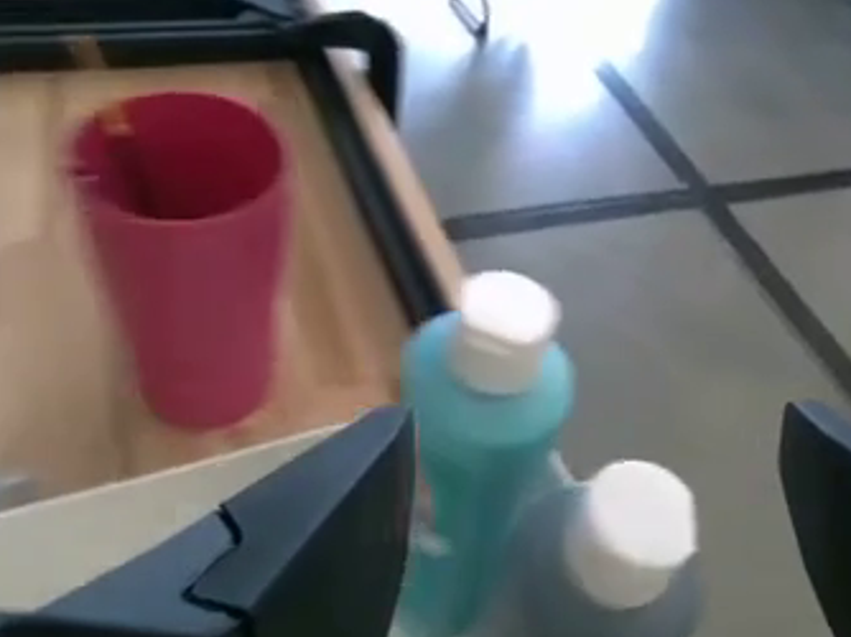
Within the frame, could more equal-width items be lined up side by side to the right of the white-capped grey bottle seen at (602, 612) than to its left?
No.

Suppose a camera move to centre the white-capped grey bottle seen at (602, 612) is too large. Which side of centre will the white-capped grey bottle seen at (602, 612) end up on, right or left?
Left.

